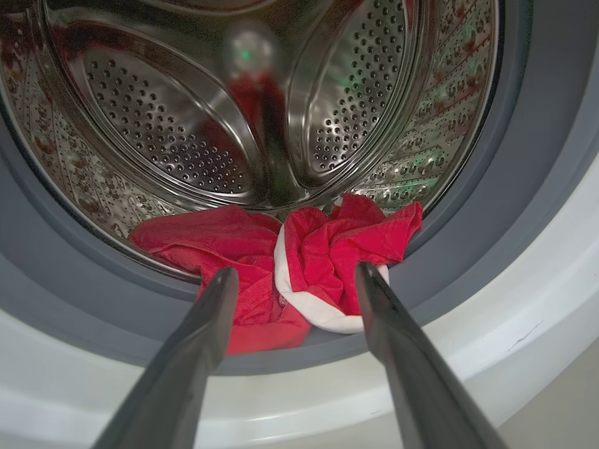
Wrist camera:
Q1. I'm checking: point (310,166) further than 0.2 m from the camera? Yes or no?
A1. yes

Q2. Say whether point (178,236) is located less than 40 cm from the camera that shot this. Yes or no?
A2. yes

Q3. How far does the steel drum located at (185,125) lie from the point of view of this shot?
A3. Roughly 43.9 cm from the viewpoint.

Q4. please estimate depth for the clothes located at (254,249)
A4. Roughly 26.9 cm from the viewpoint.

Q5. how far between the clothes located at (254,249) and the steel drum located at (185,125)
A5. I get 26.9 cm.

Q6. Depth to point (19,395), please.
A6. I'd estimate 17.6 cm.

